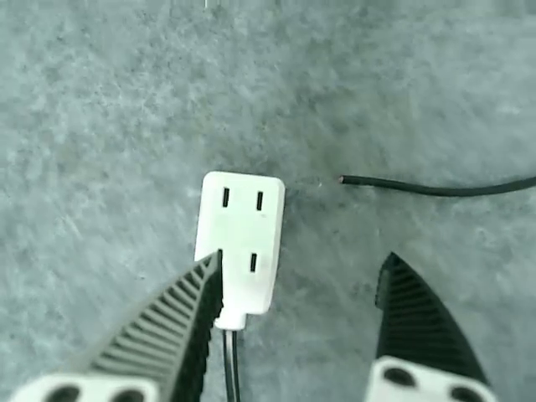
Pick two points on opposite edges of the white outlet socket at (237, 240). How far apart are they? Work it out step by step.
Physical size ≈ 5.8 cm
Endpoints: (228, 329), (245, 175)
Apparent size = √((245 − 228)² + (329 − 175)²) = 155 px
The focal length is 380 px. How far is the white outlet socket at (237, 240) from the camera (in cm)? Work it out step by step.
Distance = focal length × physical size / apparent size = 380 × 5.8 / 155 = 14.2 cm
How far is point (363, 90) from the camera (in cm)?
15.4
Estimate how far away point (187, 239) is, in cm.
15.5
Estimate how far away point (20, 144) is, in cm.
15.4
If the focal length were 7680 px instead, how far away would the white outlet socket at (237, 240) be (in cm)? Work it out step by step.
Distance = focal length × physical size / apparent size = 7680 × 5.8 / 155 = 287.4 cm
